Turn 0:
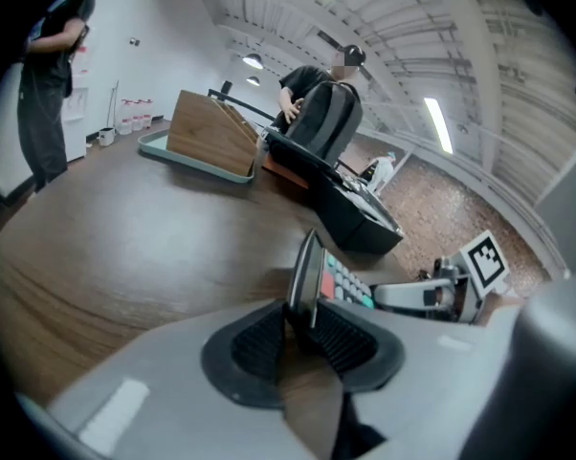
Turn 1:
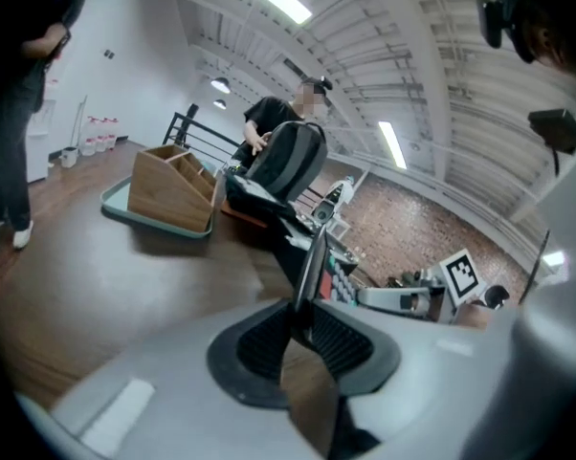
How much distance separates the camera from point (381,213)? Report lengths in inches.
128.0 inches.
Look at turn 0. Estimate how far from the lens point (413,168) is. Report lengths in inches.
108.6 inches.
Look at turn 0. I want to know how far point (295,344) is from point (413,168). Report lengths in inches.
176.0 inches.
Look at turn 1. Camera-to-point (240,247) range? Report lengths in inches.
14.1 inches.
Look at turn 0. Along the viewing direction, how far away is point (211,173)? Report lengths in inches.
10.0 inches.
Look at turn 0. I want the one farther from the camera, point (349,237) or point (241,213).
Point (349,237).
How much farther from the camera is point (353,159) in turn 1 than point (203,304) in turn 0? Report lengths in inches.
157.9 inches.
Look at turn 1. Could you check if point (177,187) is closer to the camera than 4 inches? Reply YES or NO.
NO.
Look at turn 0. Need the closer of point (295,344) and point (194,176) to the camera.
Point (295,344).
